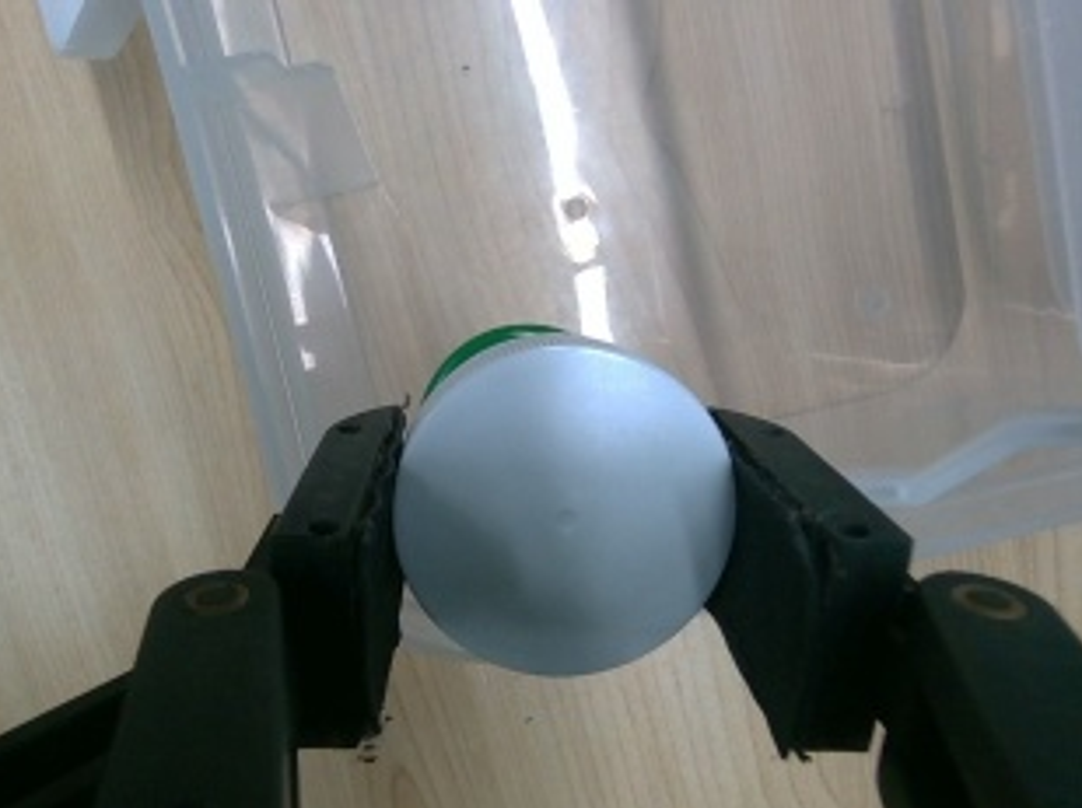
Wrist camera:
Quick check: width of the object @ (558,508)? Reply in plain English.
I'd estimate 3.9 centimeters.
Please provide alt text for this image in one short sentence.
A black robotic gripper holds a round, silver-grey-topped object near a clear plastic container on a wood-grain surface.
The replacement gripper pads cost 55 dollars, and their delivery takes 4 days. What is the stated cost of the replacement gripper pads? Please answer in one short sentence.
The replacement gripper pads cost 55 dollars.
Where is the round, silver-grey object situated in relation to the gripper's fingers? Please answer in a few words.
Between the two black fingers
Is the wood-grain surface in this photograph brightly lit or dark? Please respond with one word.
Bright
